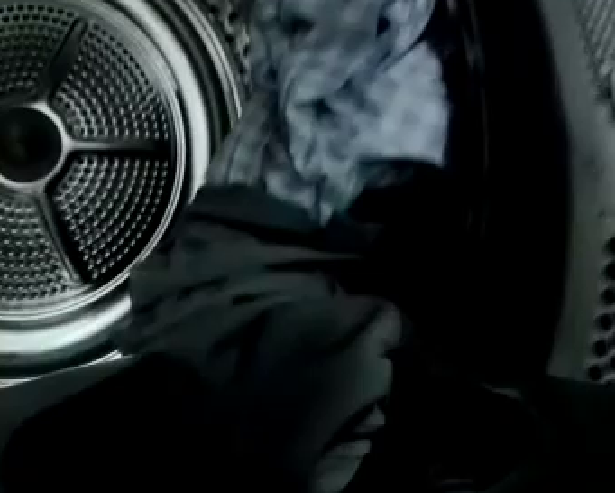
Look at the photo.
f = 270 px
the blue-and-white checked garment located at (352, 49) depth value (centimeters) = 15.9
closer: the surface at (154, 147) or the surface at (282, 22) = surface at (282, 22)
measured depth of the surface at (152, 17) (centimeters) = 24.8
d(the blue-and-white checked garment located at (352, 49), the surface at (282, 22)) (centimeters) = 6.5
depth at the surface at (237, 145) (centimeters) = 21.8
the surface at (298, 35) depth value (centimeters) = 16.9
